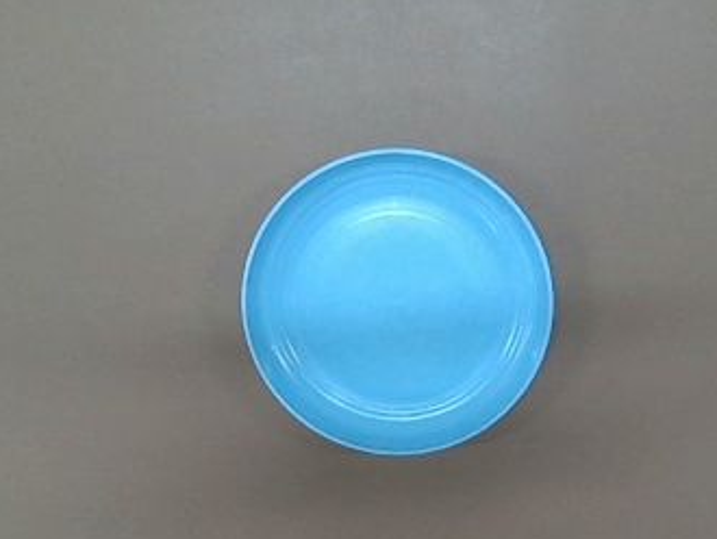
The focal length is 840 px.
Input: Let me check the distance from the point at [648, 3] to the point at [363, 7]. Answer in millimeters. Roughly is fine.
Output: 173 millimetres
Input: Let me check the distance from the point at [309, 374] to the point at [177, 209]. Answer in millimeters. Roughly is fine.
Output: 138 millimetres
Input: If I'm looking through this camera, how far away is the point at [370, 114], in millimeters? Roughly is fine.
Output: 542 millimetres
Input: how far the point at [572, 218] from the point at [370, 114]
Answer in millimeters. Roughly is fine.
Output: 145 millimetres
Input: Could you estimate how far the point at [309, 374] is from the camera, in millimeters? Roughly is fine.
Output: 556 millimetres
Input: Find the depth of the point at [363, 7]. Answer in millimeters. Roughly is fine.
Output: 534 millimetres
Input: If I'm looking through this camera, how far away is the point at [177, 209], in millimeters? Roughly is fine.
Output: 559 millimetres
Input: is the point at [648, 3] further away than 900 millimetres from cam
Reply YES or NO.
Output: NO
